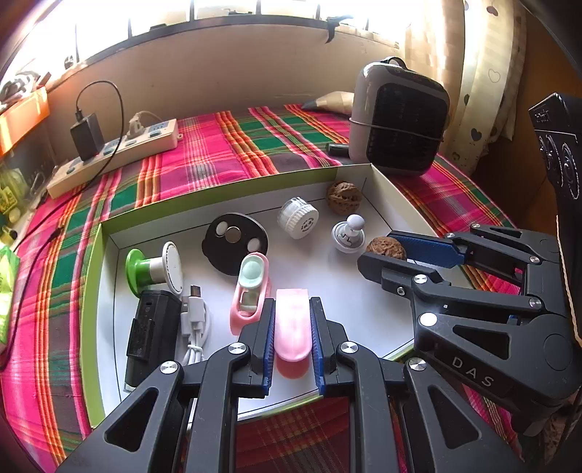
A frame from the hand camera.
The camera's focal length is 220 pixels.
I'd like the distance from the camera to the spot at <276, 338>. 98 millimetres
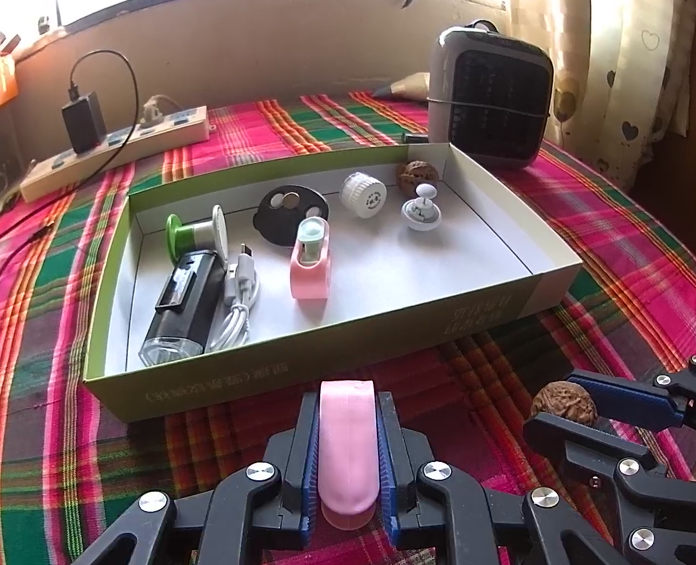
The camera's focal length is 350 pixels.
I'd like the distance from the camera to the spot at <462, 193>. 255 millimetres
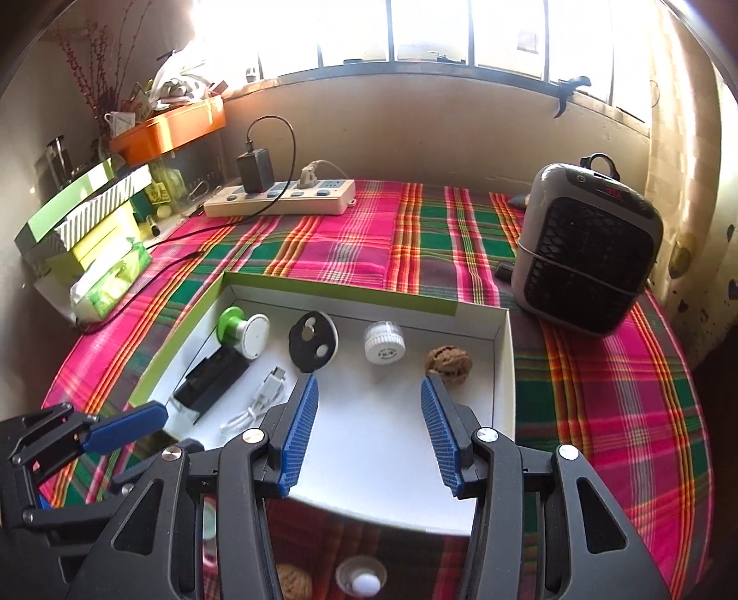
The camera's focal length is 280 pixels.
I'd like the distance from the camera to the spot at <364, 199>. 402 millimetres
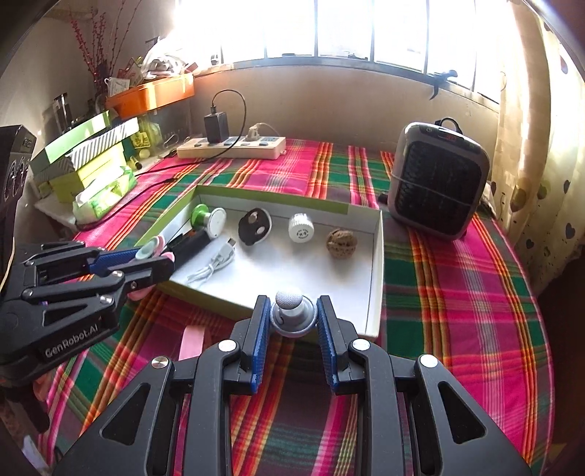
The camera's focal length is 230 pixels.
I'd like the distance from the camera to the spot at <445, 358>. 143 millimetres
